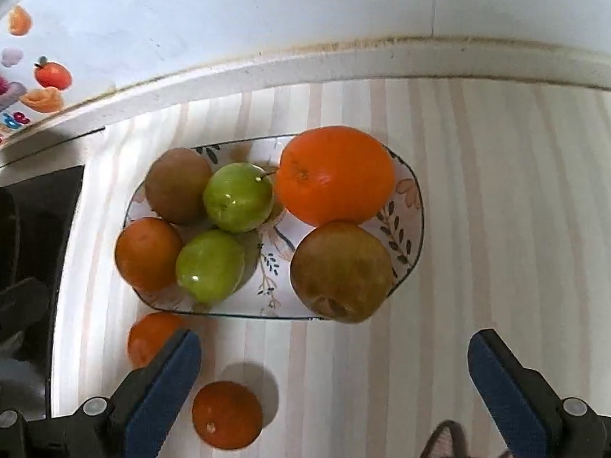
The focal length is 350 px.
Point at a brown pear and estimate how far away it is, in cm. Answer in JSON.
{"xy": [340, 271], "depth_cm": 20.6}
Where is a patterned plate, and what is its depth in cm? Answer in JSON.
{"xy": [406, 213], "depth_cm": 26.7}
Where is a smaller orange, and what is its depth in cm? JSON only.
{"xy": [147, 253], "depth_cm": 25.4}
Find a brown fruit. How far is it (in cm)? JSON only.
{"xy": [177, 184], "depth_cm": 26.5}
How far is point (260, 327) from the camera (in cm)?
27.7
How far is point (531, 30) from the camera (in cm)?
26.4
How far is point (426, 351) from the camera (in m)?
0.251
